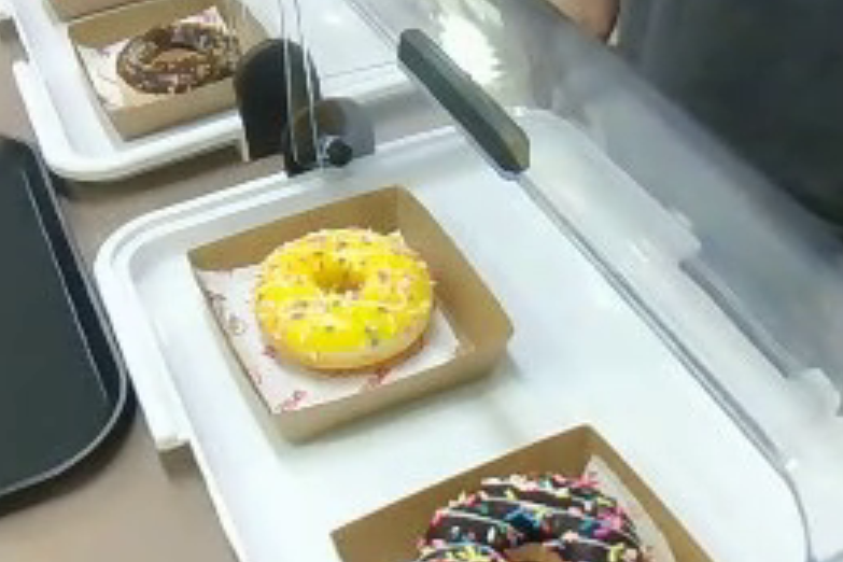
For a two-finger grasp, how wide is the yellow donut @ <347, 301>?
Something like 8.9 centimeters.
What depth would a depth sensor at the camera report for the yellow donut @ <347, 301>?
It's roughly 58.1 centimeters from the lens.
